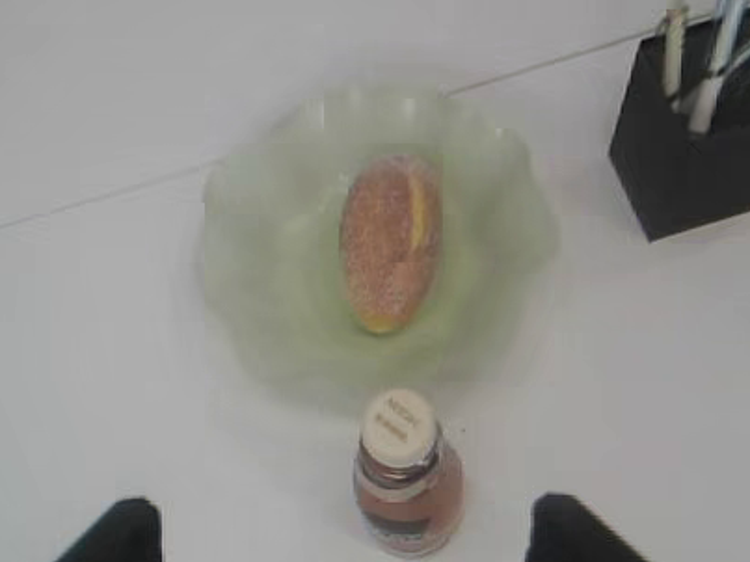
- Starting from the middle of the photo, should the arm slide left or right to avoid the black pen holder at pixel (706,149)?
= left
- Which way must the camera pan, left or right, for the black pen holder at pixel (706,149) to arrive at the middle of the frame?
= right
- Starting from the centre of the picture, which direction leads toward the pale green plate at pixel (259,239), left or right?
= left
